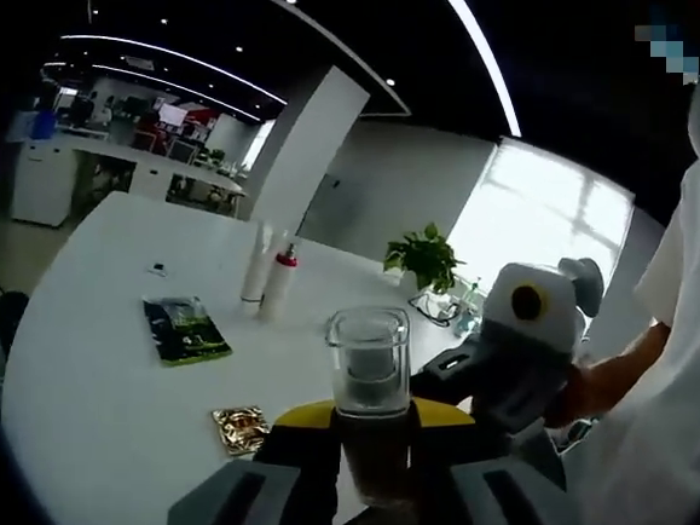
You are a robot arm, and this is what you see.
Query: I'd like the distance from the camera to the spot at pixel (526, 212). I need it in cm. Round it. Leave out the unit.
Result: 213
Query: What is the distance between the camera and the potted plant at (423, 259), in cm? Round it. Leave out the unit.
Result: 118
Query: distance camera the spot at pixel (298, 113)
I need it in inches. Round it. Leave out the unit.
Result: 99
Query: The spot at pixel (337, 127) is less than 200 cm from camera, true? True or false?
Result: false
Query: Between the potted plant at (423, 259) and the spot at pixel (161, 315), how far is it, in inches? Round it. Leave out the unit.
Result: 43
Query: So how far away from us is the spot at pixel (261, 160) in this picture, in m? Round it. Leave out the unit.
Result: 2.78
